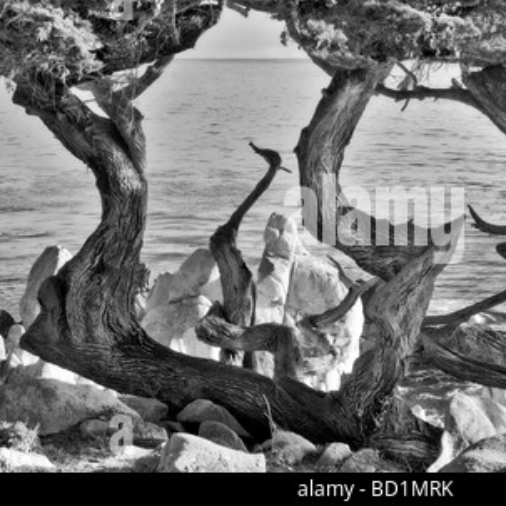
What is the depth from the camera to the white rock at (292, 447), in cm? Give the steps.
Edges: (267, 440), (315, 454)
Physical span across the view ~ 34.1 cm
Span in the image = sqrt((315 - 267)**2 + (454 - 440)**2) = 50 px
Focal length ~ 1380 px
Distance = focal length * physical span / span in the image = 1380 * 34.1 / 50 = 941.2 cm
